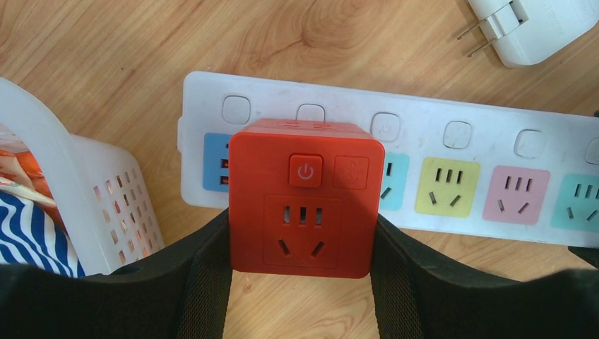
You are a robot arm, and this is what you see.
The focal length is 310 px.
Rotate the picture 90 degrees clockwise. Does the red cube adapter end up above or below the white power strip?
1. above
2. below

1

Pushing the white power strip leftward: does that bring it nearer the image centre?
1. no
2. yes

2

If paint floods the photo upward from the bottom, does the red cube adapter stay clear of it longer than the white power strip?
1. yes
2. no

2

